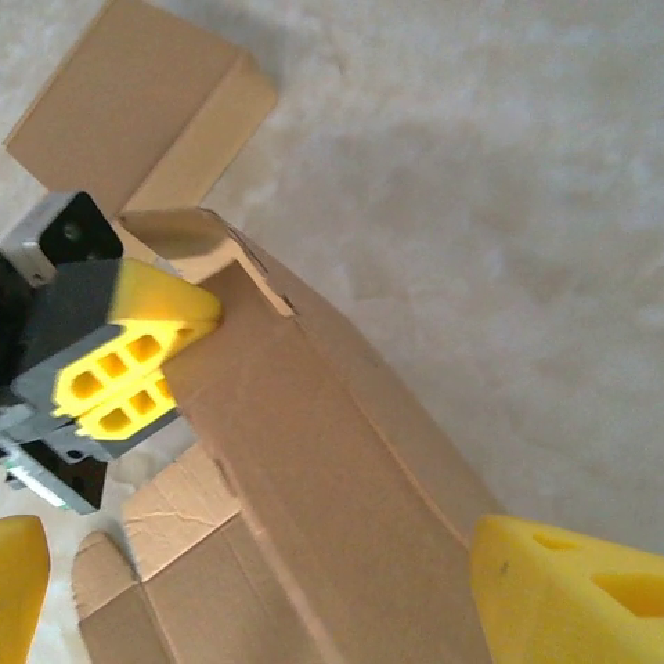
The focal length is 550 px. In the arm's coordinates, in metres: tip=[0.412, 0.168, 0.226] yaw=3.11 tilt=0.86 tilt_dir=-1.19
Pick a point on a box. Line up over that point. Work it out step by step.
Box: at (361, 504)
Where the gripper would land: (352, 533)
Gap right in the image: about 0.003 m
Gap up in the image: about 0.008 m
Image right, in the arm's axes = (cos(yaw), sin(yaw)) = (cos(3.11), sin(3.11)) = (-1.000, 0.032)
Image up, in the arm's axes = (-sin(yaw), cos(yaw)) = (-0.032, -1.000)
Move = gap right * image right + gap up * image up = 0.003 * (-1.000, 0.032) + 0.008 * (-0.032, -1.000) = (-0.003, -0.008) m
New position = tip + move = (0.412, 0.168) + (-0.003, -0.008) = (0.409, 0.160) m
Length of the move = sqrt((-0.003)^2 + (-0.008)^2) = 0.009 m
Lined up before the move (within 0.02 m)? 0.009 < 0.02, so yes
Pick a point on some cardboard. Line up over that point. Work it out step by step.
Cardboard: at (150, 107)
Where the gripper would land: (352, 533)
Gap right in the image: about -0.147 m
Gap up in the image: about 0.265 m
Image right, in the arm's axes = (cos(yaw), sin(yaw)) = (cos(3.11), sin(3.11)) = (-1.000, 0.032)
Image up, in the arm's axes = (-sin(yaw), cos(yaw)) = (-0.032, -1.000)
Move = gap right * image right + gap up * image up = -0.147 * (-1.000, 0.032) + 0.265 * (-0.032, -1.000) = (0.139, -0.270) m
New position = tip + move = (0.412, 0.168) + (0.139, -0.270) = (0.551, -0.102) m
Length of the move = sqrt(0.139^2 + (-0.270)^2) = 0.304 m
Lined up before the move (within 0.02 m)? 0.304 >= 0.02, so no
